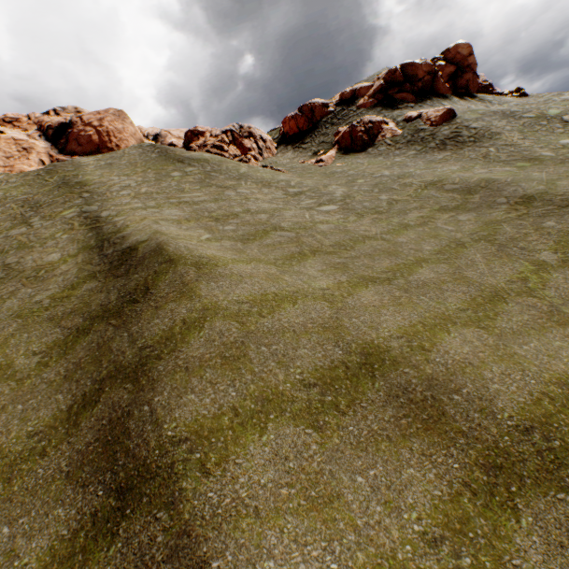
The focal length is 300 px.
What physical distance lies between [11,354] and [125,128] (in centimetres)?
3442

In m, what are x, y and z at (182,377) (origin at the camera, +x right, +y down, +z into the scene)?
(-2.41, 2.21, 7.02)

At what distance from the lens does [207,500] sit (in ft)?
16.5

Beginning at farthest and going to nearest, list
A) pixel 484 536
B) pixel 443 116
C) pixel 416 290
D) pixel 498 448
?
pixel 443 116, pixel 416 290, pixel 498 448, pixel 484 536

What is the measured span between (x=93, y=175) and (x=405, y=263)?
2620 centimetres

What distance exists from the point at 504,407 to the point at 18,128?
67539 millimetres

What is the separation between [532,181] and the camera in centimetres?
1786

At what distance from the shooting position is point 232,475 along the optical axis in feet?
17.8

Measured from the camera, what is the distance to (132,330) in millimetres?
8959

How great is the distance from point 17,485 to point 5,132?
42636 millimetres

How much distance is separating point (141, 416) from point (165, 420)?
0.71 meters

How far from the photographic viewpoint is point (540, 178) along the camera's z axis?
18276mm

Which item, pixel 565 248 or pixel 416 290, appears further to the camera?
pixel 565 248

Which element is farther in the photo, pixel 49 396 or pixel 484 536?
pixel 49 396

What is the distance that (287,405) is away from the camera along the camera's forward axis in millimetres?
6670

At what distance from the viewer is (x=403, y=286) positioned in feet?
36.6

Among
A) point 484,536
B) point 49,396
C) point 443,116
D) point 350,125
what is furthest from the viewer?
point 350,125

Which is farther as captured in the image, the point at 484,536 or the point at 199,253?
the point at 199,253

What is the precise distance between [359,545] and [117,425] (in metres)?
5.36

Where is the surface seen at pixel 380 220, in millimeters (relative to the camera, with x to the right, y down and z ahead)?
(5665, -3790, 17705)

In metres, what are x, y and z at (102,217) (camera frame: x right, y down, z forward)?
(-10.80, -3.97, 17.65)

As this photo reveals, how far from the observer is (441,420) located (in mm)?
6574

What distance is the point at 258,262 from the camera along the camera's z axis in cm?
1237
